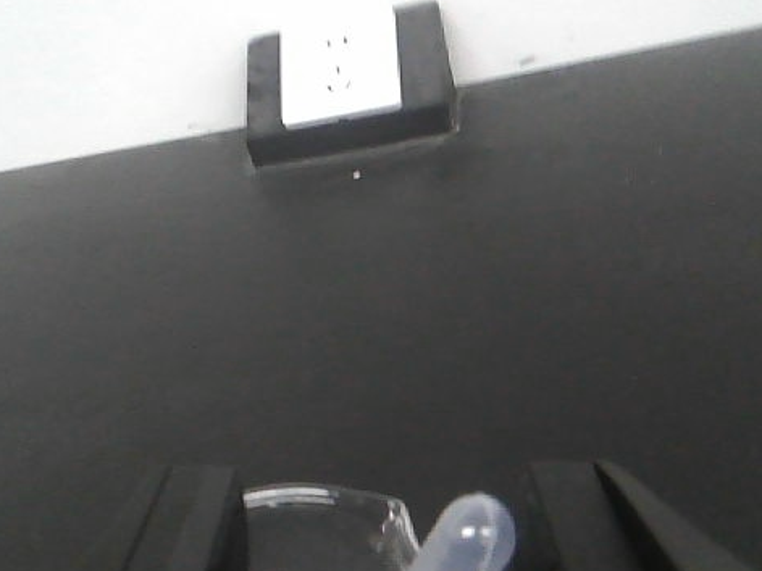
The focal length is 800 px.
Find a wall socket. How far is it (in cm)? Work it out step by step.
Position in the image: (338, 65)
Edge pixels: (282, 75), (397, 59)
Size in the image = sqrt((397 - 282)^2 + (75 - 59)^2) = 116 px
Real size ≈ 8.3 cm
Distance from the camera = focal length * real size / size in the image = 800 * 8.3 / 116 = 57.2 cm
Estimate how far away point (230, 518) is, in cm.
10.2
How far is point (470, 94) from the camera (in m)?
0.592
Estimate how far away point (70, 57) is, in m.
0.626
